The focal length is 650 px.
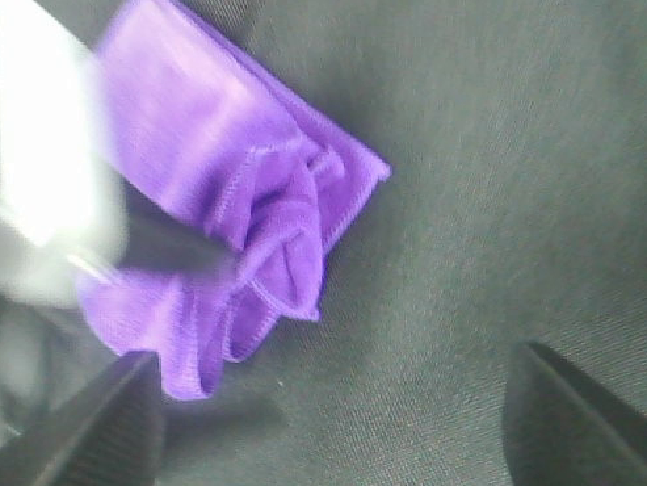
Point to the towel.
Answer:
(285, 244)

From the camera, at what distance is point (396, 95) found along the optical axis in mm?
328

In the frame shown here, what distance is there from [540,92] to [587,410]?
0.828 feet

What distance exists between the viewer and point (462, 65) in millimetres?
323

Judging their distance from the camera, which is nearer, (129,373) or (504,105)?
(129,373)

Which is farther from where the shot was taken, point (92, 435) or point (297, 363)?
point (297, 363)

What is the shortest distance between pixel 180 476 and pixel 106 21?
0.24 meters

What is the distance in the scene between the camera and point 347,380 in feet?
1.08

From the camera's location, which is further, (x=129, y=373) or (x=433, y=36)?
(x=433, y=36)

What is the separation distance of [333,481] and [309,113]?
182 millimetres

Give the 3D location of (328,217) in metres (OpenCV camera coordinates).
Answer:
(0.003, -0.013, 0.321)

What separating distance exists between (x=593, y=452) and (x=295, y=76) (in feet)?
0.92

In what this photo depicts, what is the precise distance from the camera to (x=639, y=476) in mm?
77

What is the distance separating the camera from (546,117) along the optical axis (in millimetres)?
315

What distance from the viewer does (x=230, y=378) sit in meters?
0.34

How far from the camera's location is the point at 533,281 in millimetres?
314

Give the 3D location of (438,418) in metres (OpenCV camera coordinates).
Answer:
(0.056, 0.084, 0.320)

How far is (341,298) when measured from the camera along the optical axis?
33.0cm
